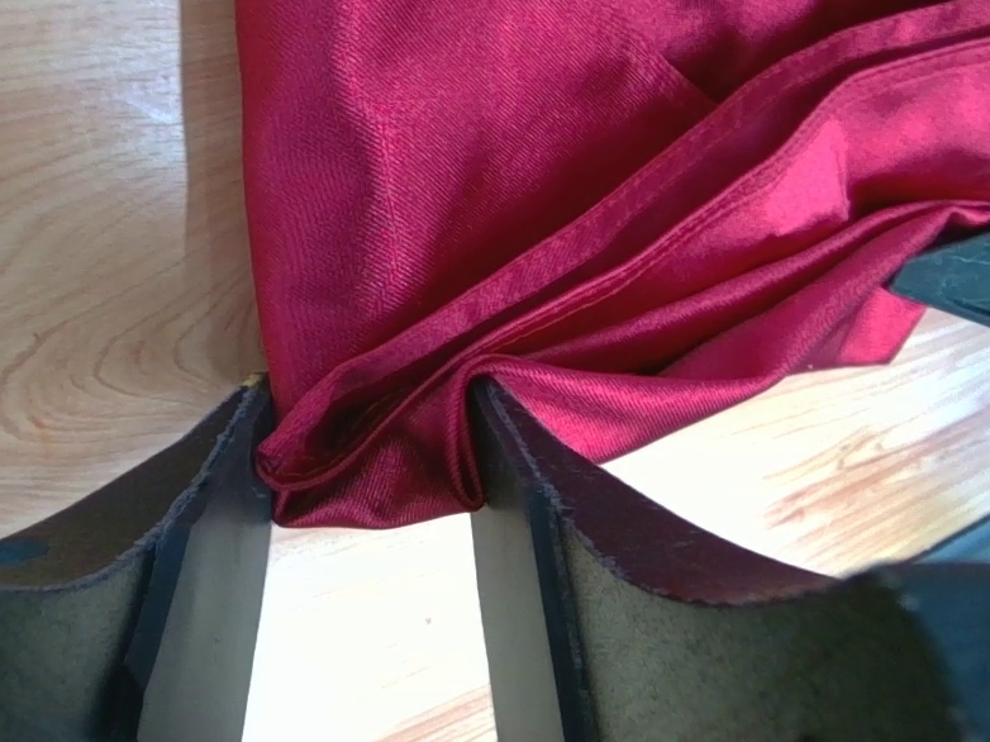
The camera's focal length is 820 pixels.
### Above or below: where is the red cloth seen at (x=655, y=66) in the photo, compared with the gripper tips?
In the photo, the red cloth seen at (x=655, y=66) is above the gripper tips.

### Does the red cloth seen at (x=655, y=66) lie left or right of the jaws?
Relative to my fingers, the red cloth is on my right.

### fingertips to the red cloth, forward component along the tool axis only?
Along where the gripper points, the separation between its tips and the red cloth is 71 mm.

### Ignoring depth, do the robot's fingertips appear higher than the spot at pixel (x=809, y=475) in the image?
Yes.

